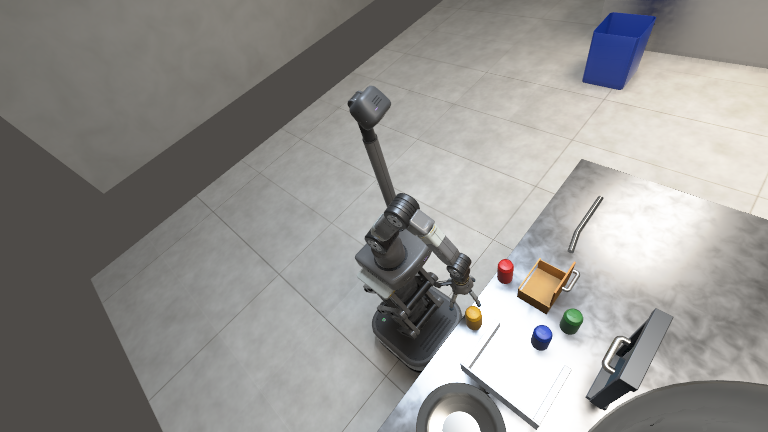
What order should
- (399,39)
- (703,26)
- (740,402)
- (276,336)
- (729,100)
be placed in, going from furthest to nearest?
(399,39)
(703,26)
(729,100)
(276,336)
(740,402)

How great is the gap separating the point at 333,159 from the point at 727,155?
315.7 cm

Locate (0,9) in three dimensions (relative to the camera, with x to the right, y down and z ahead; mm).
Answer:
(-3296, -1775, 2963)

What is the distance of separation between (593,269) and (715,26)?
310.4 centimetres

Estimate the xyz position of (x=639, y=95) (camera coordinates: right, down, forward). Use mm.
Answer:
(2251, -1062, 3039)

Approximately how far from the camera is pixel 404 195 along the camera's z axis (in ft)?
3.518

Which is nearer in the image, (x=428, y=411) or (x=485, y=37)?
(x=428, y=411)

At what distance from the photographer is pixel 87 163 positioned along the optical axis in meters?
3.862

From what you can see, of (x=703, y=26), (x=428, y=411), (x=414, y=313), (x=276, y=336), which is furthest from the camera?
(x=703, y=26)

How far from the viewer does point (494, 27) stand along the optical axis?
4293 millimetres

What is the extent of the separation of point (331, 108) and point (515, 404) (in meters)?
3.661

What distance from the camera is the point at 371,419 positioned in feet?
6.580

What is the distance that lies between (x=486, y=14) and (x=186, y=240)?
4506mm

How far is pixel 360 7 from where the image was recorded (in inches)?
218.44

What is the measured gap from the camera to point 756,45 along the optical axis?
282.9 cm

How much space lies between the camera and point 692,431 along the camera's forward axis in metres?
0.843

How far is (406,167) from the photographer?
3.179 meters

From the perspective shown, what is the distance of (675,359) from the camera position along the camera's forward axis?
112.2 centimetres

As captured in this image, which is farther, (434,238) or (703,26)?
(703,26)

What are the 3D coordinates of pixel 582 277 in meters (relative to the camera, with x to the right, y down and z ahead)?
(0.776, 0.240, 1.348)

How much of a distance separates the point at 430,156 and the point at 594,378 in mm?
2336

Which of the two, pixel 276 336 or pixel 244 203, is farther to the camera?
pixel 244 203

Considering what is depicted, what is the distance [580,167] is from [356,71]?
3.469 metres
